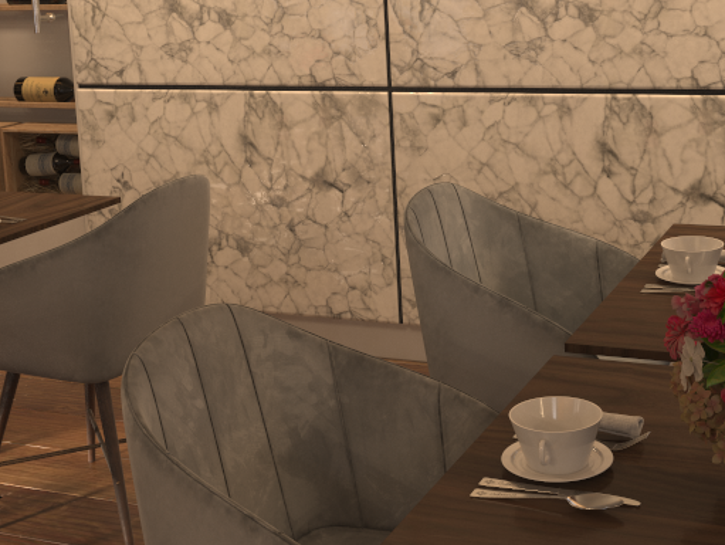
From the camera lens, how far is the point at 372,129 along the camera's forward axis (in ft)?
13.5

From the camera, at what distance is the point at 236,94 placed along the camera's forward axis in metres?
4.31

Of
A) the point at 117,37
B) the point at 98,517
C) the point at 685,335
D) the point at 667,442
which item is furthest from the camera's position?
the point at 117,37

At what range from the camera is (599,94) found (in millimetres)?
3748

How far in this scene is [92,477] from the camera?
357 centimetres

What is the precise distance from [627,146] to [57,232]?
2.23 meters

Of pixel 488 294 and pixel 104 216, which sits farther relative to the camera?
pixel 104 216

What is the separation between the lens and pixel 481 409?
2056 mm

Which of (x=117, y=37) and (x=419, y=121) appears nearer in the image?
(x=419, y=121)

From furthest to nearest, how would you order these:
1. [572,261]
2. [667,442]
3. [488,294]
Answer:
[572,261] → [488,294] → [667,442]

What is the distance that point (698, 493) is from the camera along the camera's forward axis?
1.60 metres

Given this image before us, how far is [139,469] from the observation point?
175 centimetres

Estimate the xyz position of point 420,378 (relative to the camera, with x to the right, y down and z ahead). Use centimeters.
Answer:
(10, 17, 208)

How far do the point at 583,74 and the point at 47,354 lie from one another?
1.76 m

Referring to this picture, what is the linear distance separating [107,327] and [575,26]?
1675mm

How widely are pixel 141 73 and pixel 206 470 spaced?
2.76 meters

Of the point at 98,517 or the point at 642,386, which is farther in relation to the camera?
the point at 98,517

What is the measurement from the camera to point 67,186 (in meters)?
4.78

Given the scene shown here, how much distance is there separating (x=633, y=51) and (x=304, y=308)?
1.47 meters

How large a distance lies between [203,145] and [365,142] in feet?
2.06

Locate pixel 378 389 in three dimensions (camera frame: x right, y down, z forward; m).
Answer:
(0.03, 0.19, 2.09)

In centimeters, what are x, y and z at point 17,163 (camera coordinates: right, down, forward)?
(-130, -42, 485)

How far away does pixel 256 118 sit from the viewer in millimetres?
4297
